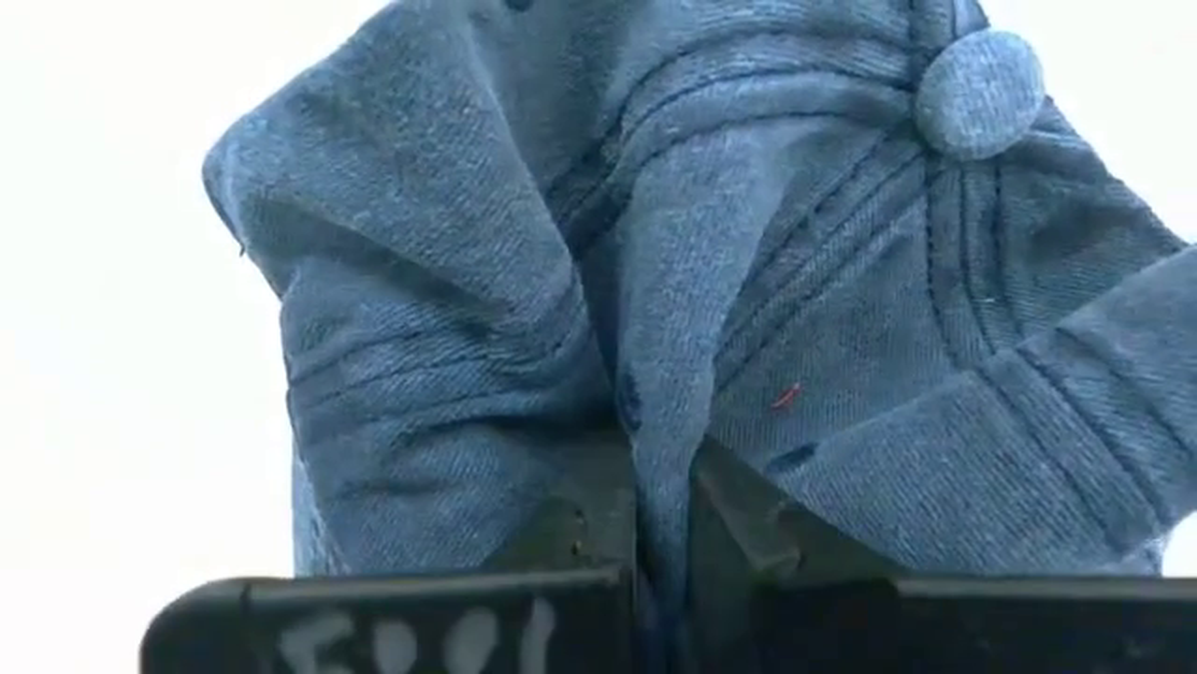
Teleop here, how wide is the top button at x=982, y=92 so I can set the jaws in cm? Answer in JSON.

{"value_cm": 2.3}

